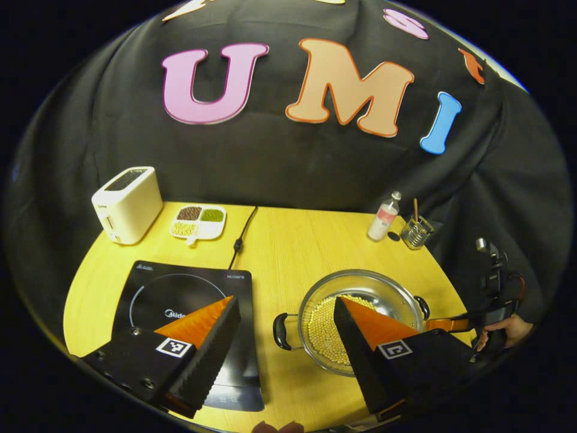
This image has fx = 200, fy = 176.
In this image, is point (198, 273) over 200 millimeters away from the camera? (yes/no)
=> yes
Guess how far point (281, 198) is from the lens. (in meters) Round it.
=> roughly 0.65 meters
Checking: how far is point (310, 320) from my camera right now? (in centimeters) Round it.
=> roughly 31 centimeters
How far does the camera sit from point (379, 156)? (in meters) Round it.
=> roughly 0.56 meters
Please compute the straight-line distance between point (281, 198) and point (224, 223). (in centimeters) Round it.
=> roughly 21 centimeters
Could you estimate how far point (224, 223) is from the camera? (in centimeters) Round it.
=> roughly 57 centimeters
